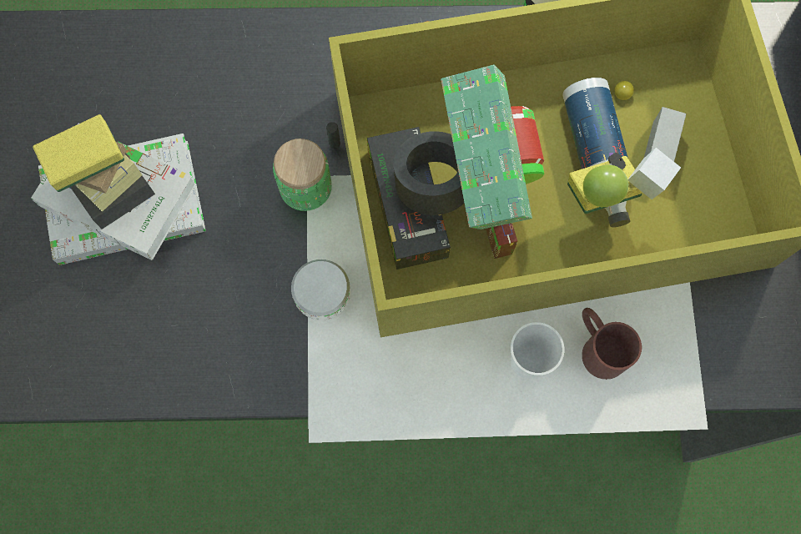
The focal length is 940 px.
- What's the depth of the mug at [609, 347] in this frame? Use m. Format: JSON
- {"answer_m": 1.37}
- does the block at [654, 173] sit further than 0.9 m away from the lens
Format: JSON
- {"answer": true}
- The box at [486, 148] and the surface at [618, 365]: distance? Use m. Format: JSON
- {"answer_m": 0.39}
